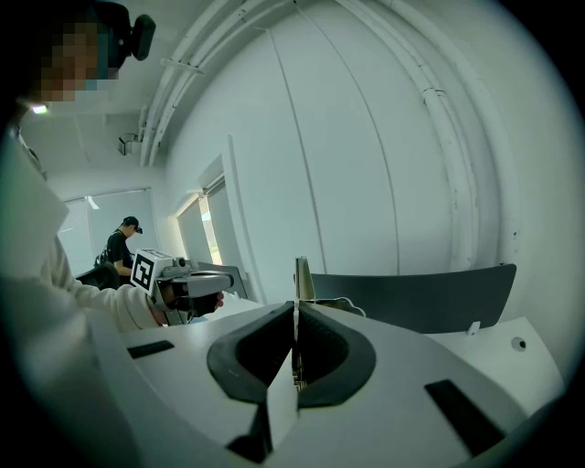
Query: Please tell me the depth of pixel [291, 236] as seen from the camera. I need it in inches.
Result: 26.3 in
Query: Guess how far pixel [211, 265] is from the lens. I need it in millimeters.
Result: 1020 mm
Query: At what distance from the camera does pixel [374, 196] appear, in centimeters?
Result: 44.6 cm
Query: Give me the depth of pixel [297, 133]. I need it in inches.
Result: 21.1 in
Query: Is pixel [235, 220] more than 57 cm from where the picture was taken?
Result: yes
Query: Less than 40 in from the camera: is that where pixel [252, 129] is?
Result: yes
